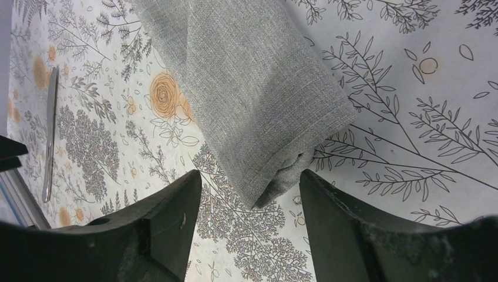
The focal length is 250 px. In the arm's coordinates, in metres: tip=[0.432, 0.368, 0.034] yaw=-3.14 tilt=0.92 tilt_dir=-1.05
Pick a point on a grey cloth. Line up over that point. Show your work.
Grey cloth: pixel (270, 105)
Spot straight below the gripper: (251, 174)
Offset right in the image ≈ 0.012 m
Offset up in the image ≈ 0.041 m
Image right, in the arm's axes = (cos(yaw), sin(yaw)) = (cos(-3.14), sin(-3.14)) = (-1.000, -0.002)
Image up, in the arm's axes = (-sin(yaw), cos(yaw)) = (0.002, -1.000)
Move = offset right × image right + offset up × image up = 0.012 × (-1.000, -0.002) + 0.041 × (0.002, -1.000) = (-0.012, -0.041) m
Target = tip + move = (0.432, 0.368) + (-0.012, -0.041) = (0.420, 0.327) m
Length of the move = √((-0.012)² + (-0.041)²) = 0.043 m
Already lined up (within 0.02 m)? 0.043 ≥ 0.02, so no
